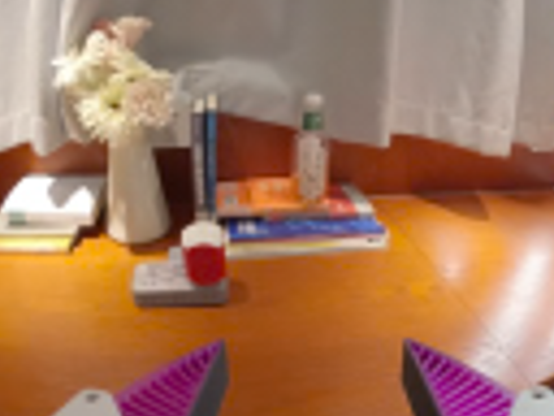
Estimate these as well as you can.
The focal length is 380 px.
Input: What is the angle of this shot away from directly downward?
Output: 64°.
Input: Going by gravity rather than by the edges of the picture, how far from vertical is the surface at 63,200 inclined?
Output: 80°.
